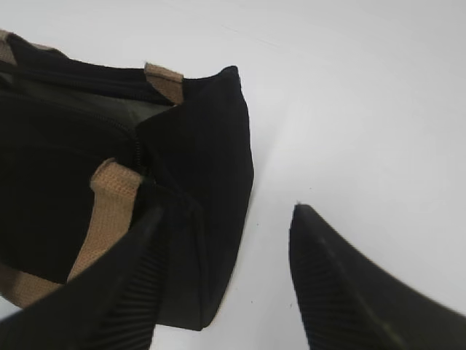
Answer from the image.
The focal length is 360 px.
[INFO] the bag at <127, 171> left-right relation to gripper: Left
[INFO] fingertip plane to the bag at <127, 171>: 0.070 meters
